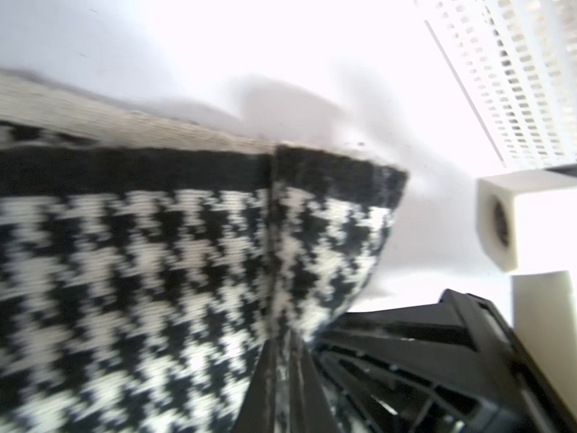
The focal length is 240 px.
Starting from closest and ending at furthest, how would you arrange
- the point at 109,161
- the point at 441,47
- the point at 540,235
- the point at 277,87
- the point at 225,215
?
the point at 540,235
the point at 109,161
the point at 225,215
the point at 277,87
the point at 441,47

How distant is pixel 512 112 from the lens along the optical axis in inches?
10.09

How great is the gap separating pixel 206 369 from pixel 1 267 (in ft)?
0.313

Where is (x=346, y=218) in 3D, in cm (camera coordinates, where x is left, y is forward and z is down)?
(-2.8, 11.9, 0.1)

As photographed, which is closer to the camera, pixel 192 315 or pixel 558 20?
pixel 192 315

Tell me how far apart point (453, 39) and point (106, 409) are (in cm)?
35.7

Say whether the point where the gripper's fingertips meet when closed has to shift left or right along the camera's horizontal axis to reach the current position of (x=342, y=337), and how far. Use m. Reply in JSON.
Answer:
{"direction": "right", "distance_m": 0.030}

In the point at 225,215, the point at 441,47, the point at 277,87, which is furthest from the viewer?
the point at 441,47

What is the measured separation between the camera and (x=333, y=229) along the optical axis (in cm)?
11.9

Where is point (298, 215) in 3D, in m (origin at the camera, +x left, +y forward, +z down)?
(-0.005, 0.120, 0.000)

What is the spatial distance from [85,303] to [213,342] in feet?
0.202

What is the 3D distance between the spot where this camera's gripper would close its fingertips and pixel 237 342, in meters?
0.052

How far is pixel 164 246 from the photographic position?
118 millimetres

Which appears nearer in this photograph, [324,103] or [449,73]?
[324,103]

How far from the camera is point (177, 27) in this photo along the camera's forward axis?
12.4 centimetres

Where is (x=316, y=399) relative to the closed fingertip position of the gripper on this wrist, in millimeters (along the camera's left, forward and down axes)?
(-10, -30, -3)

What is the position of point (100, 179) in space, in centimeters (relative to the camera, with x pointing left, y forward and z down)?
(8.2, 10.3, -1.5)

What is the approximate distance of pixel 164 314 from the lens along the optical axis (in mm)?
118

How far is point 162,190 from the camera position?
0.381 feet

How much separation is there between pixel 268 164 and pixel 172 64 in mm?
69

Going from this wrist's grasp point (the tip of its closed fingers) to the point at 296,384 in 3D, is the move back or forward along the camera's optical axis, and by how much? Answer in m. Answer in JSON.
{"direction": "back", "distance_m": 0.024}

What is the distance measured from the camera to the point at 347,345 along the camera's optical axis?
125 millimetres

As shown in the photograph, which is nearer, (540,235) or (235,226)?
(540,235)

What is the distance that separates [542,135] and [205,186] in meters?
0.344

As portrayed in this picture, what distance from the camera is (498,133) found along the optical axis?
29.4cm

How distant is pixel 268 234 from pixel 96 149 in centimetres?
9.0

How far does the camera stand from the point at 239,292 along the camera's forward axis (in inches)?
5.41
